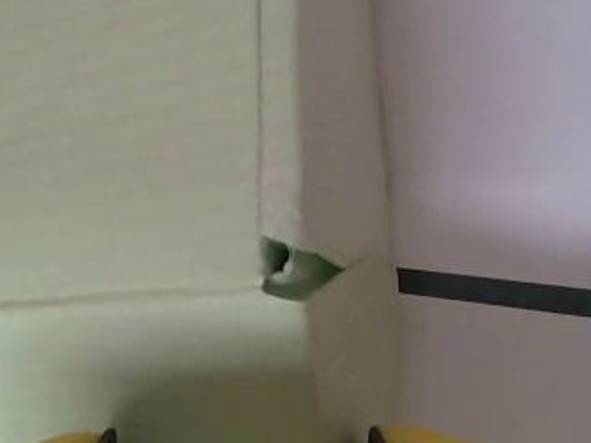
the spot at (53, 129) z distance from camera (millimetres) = 96
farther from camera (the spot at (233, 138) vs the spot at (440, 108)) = spot at (440, 108)
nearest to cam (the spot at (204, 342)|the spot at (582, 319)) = spot at (204, 342)
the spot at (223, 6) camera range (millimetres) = 92
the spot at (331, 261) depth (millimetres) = 89
